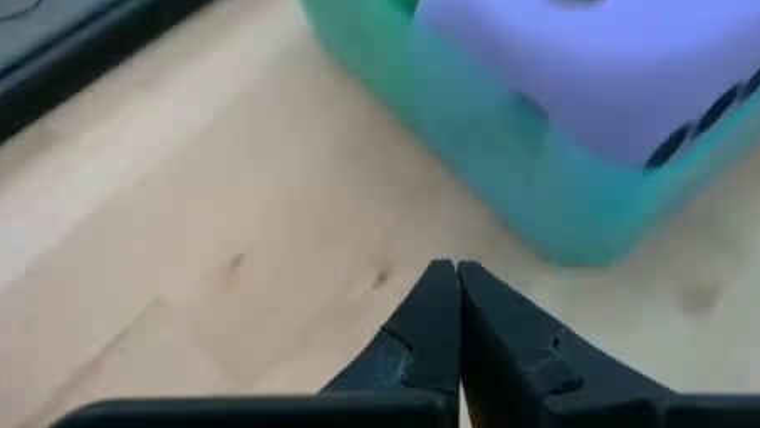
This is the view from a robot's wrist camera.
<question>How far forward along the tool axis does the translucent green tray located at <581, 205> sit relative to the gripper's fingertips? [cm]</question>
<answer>3.7 cm</answer>
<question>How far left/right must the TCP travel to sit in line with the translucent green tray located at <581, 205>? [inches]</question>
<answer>1.4 in to the right</answer>
